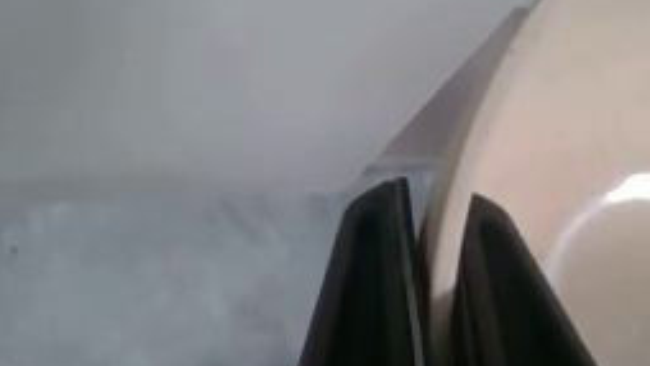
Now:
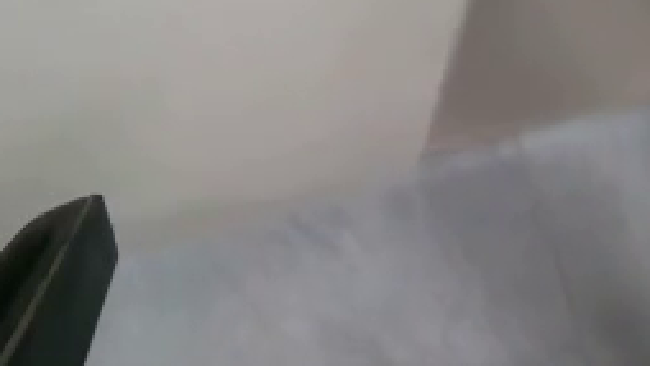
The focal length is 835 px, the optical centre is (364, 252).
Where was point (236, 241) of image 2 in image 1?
[170, 212]
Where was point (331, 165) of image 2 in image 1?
[300, 161]
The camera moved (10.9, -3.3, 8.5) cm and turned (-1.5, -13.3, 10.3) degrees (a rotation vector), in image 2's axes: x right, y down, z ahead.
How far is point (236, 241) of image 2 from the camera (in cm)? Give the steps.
In image 1: (170, 212)
Lens distortion: small
Without the rotation = (170, 212) rotated by (1.5, 13.3, -10.3) degrees = (360, 209)
Parallax in x = 360 - 236 = 124 px
Pixels from centre = 360 - 364 = -4 px
Depth = (focal length * move right - pixels from centre * move ahead) / parallax = (835 * 10.9 - (-4) * 8.5) / 124 = (9101.5 - (-34)) / 124 = 9135.5 / 124 = 73.7 cm
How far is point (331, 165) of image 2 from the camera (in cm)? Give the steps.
In image 1: (300, 161)
Lens distortion: small
Without the rotation = (300, 161) rotated by (1.5, 13.3, -10.3) degrees = (477, 134)
Parallax in x = 477 - 331 = 146 px
Pixels from centre = 477 - 364 = 113 px
Depth = (focal length * move right - pixels from centre * move ahead) / parallax = (835 * 10.9 - 113 * 8.5) / 146 = (9101.5 - 960.5) / 146 = 8141 / 146 = 55.8 cm
